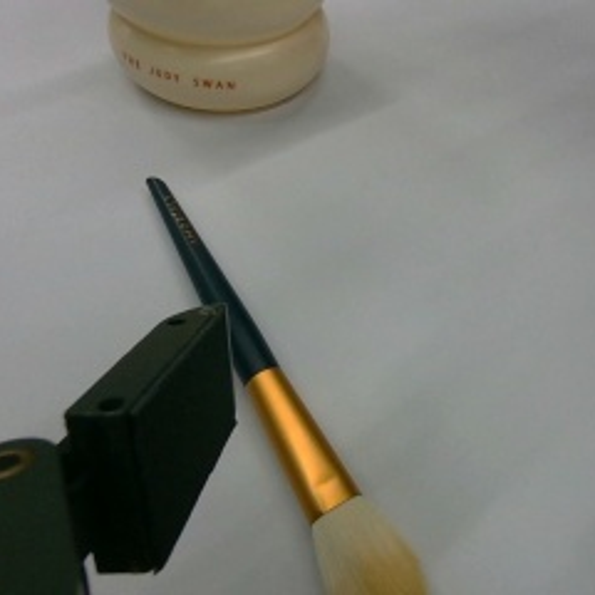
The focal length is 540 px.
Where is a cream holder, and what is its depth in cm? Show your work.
Pixel: (204, 73)
Edge pixels: (117, 55), (326, 55)
Size in pixels = 326 - 117 = 209 px
Physical size ≈ 9.4 cm
Distance from the camera = focal length × physical size / size in pixels = 540 × 9.4 / 209 = 24.3 cm
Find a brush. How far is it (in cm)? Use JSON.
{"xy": [365, 556], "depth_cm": 13.1}
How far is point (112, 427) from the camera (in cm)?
6.4
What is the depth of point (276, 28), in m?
0.23
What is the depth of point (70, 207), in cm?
20.5
